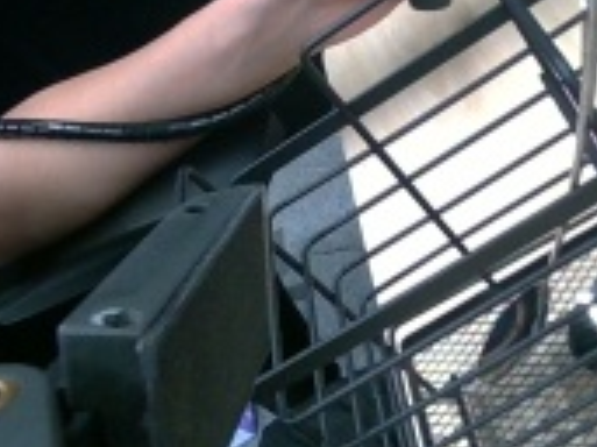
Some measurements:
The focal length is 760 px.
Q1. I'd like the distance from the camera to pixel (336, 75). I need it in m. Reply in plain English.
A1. The camera sees pixel (336, 75) at a depth of 0.500m.

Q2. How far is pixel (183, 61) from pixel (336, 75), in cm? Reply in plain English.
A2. In the real scene, pixel (183, 61) and pixel (336, 75) are separated by 11.4cm, point to point.

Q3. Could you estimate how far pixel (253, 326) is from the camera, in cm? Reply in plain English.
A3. The camera sees pixel (253, 326) at a depth of 9.8cm.

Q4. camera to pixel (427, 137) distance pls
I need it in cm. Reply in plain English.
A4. From where the picture was taken, pixel (427, 137) is about 40.1cm away.

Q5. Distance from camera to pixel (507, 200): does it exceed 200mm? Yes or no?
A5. yes

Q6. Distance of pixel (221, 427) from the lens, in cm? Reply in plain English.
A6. The distance between the lens and pixel (221, 427) is 8.8cm.

